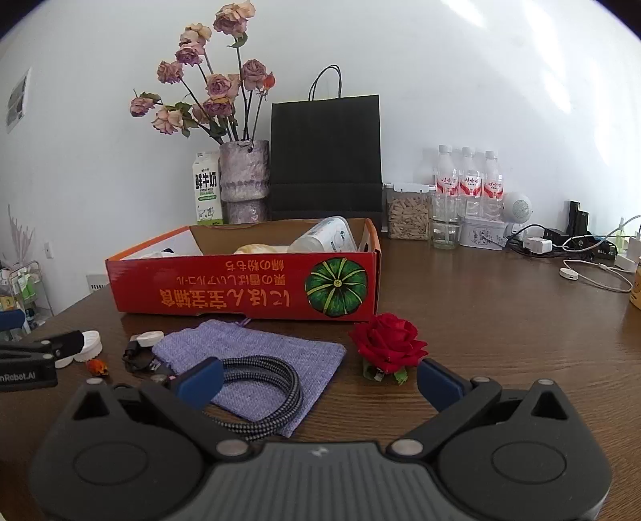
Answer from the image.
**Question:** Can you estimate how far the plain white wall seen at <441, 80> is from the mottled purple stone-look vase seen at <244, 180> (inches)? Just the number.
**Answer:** 22.2

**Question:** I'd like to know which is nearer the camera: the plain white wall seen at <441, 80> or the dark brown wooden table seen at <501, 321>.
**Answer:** dark brown wooden table

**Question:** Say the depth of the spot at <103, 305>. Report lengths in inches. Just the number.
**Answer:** 14.2

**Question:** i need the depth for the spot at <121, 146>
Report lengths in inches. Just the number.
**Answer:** 31.5

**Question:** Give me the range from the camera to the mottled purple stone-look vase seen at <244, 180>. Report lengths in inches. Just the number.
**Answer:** 25.9

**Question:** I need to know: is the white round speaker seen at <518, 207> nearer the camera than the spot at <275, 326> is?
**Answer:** No.

